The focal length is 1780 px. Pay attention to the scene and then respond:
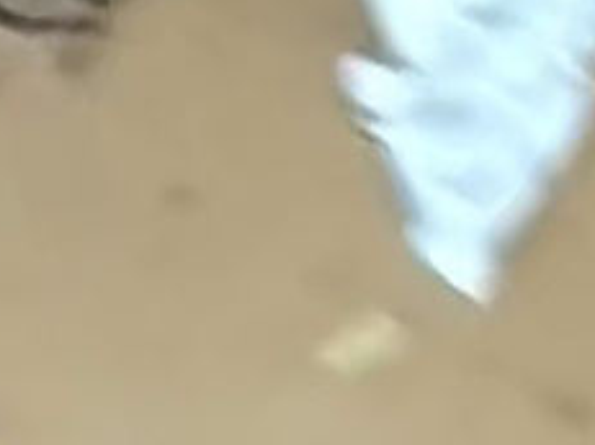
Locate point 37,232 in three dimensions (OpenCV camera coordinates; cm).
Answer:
(-5.7, 0.2, 39.9)

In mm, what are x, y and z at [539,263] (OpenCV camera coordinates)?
(51, 9, 376)

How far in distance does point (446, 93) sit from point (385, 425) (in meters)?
0.078

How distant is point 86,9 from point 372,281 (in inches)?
4.12

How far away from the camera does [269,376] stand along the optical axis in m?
0.373

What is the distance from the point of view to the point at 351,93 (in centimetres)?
40.2

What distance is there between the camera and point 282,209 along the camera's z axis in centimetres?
40.0

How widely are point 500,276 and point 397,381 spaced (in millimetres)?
32

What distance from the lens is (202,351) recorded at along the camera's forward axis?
1.245 ft

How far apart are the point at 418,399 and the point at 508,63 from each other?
0.080m

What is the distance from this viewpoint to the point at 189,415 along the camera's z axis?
1.216 ft

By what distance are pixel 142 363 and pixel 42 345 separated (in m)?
0.023

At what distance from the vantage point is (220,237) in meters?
0.398

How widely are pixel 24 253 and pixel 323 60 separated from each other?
3.14 inches

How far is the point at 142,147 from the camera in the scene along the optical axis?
41.1 centimetres

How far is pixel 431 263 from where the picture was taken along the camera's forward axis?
0.385m

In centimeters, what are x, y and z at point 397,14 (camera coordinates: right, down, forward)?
(2.3, -4.7, 39.9)

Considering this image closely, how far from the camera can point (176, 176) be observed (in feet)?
1.335
